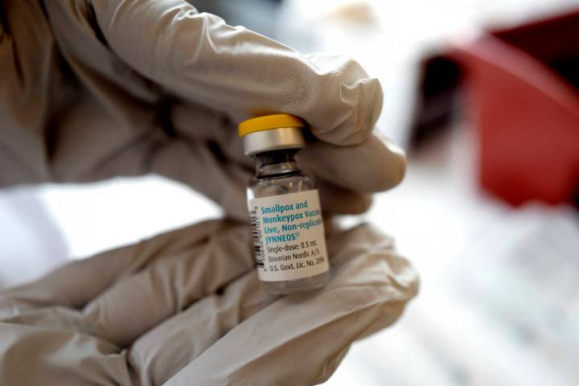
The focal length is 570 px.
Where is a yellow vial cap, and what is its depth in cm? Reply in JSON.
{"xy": [269, 123], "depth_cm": 12.9}
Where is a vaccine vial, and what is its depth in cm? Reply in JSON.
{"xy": [284, 207], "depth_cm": 12.7}
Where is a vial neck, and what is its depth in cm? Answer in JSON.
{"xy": [277, 162], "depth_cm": 14.0}
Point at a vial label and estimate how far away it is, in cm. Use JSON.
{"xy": [289, 236], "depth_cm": 12.7}
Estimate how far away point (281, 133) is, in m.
0.129
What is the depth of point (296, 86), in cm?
12.8
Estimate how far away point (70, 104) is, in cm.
16.6
